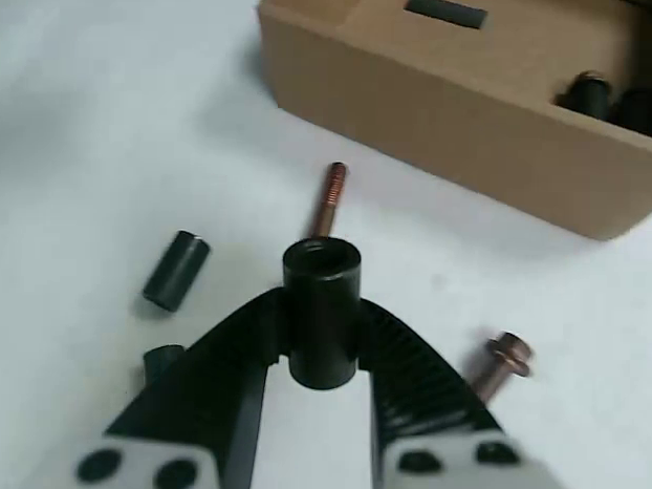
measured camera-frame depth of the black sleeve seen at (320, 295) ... 11 cm.
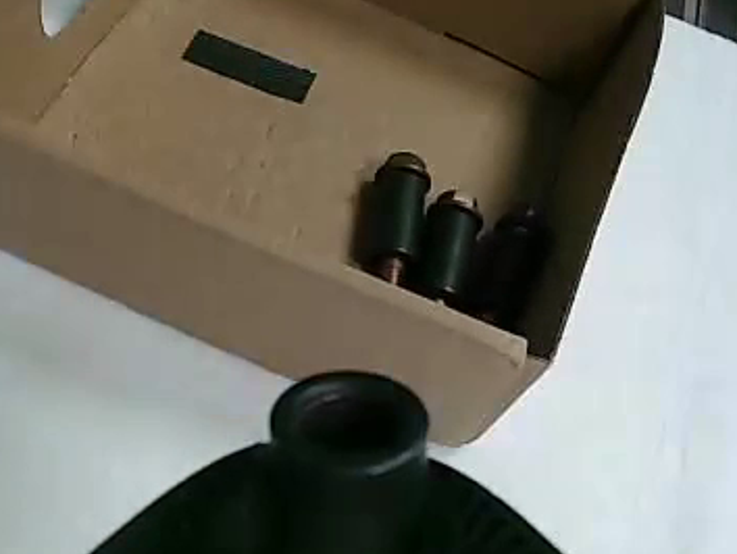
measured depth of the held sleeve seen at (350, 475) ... 11 cm.
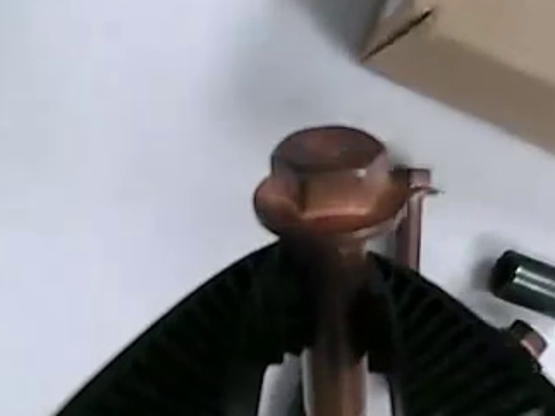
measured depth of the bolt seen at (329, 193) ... 10 cm.
